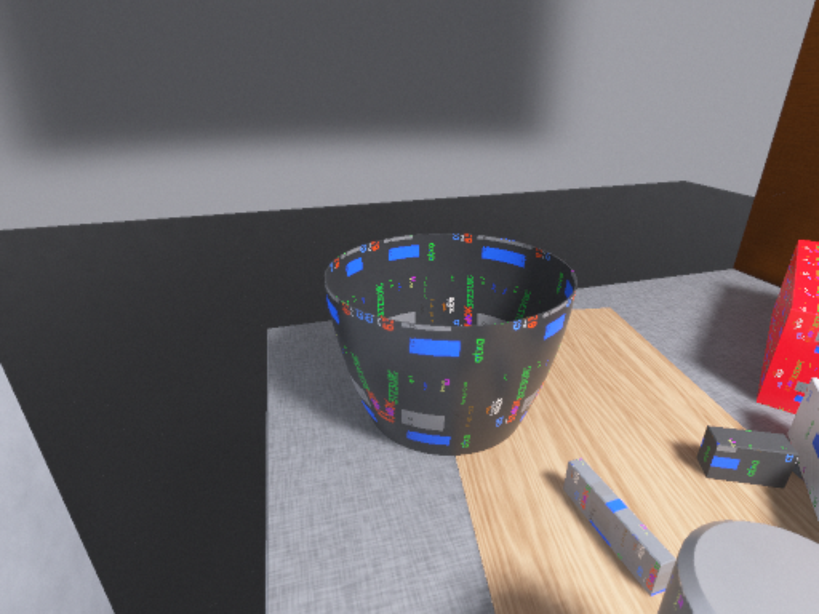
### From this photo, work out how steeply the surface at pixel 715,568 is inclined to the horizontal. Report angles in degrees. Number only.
0

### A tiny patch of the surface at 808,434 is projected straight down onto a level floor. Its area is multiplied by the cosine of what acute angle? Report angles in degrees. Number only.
90

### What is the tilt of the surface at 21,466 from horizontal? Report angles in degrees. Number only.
90

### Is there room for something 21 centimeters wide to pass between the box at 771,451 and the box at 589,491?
nope

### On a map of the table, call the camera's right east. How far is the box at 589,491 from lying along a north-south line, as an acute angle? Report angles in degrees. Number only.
18

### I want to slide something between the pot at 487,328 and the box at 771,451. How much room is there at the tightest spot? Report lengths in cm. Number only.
12

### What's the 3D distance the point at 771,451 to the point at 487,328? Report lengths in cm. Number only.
23

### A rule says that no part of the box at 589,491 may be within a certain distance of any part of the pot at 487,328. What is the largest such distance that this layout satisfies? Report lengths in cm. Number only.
5

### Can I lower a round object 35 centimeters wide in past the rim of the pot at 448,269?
nope

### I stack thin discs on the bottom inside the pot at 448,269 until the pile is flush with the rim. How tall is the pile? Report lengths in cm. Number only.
13

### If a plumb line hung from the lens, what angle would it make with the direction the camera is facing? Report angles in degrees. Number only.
64

